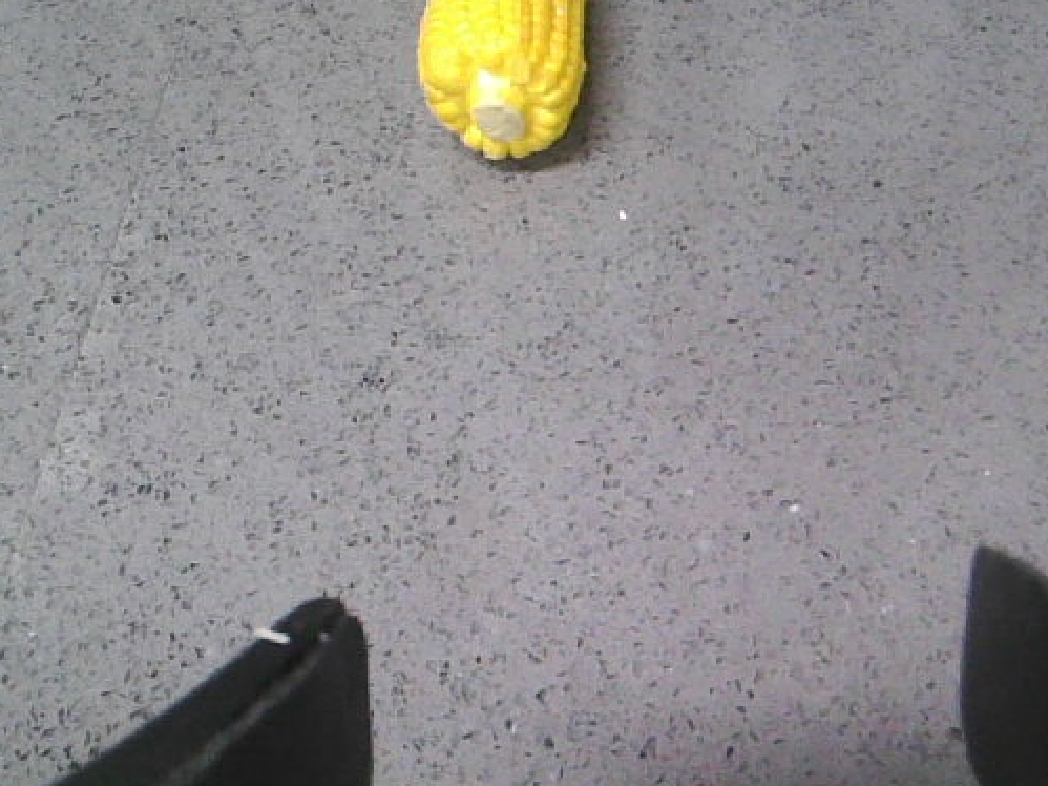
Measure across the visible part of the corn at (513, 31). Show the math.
Physical span ≈ 5.0 cm
Opposite edges: (421, 31), (582, 31)
Span in the image = 582 − 421 = 161 px
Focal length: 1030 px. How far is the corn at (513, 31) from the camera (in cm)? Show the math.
Distance from the camera = focal length × physical span ÷ span in the image = 1030 × 5.0 ÷ 161 = 32.0 cm
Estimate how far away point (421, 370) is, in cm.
29.5
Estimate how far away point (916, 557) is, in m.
0.266
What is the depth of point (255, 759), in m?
0.088
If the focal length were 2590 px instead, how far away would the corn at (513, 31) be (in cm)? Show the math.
Distance from the camera = focal length × physical span ÷ span in the image = 2590 × 5.0 ÷ 161 = 80.4 cm
